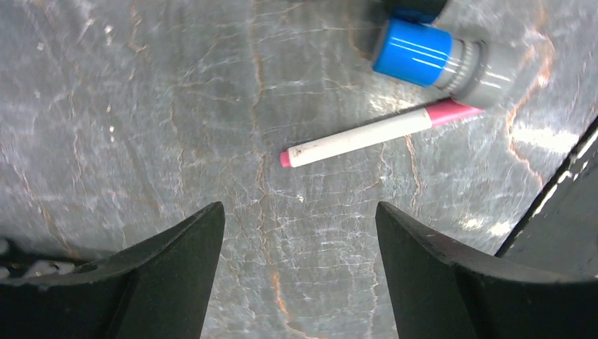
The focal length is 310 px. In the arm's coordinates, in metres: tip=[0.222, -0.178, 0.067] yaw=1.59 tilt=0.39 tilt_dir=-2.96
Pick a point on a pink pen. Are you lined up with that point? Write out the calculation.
Pink pen: at (445, 112)
Where the gripper would land: (305, 162)
Gap right in the picture: about 0.080 m
Gap up in the picture: about 0.033 m
Picture right, in the arm's axes = (cos(yaw), sin(yaw)) = (cos(1.59), sin(1.59)) = (-0.019, 1.000)
Picture up, in the arm's axes = (-sin(yaw), cos(yaw)) = (-1.000, -0.019)
Move = gap right * picture right + gap up * picture up = 0.080 * (-0.019, 1.000) + 0.033 * (-1.000, -0.019) = (-0.035, 0.079) m
Goal = tip + move = (0.222, -0.178) + (-0.035, 0.079) = (0.187, -0.099) m
Distance to move = sqrt((-0.035)^2 + 0.079^2) = 0.086 m
Lined up (within 0.02 m)? 0.086 >= 0.02, so no
